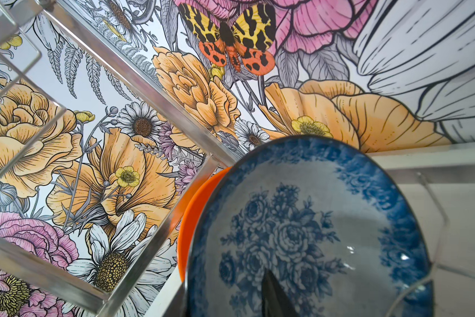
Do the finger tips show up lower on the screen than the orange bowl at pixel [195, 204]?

Yes.

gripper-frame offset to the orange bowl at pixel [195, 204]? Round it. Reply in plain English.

To get to the orange bowl at pixel [195, 204]: 2 cm to the left, 1 cm up and 5 cm forward.

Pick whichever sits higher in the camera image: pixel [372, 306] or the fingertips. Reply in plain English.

In the camera image, the fingertips appear higher than pixel [372, 306].

